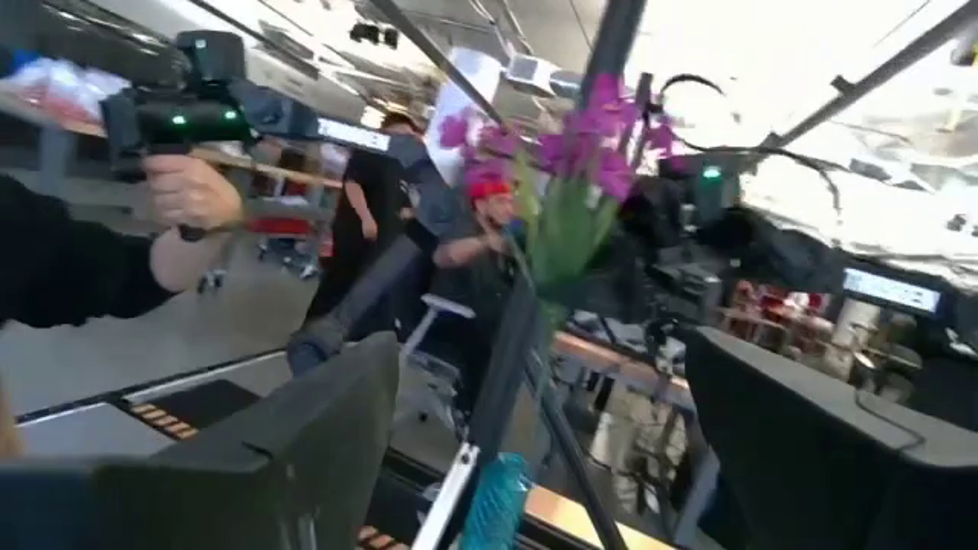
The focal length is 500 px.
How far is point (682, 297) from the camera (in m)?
0.382
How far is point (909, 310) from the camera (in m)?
0.468
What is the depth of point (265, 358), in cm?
299.4
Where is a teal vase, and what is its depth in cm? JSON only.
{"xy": [492, 497], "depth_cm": 51.2}
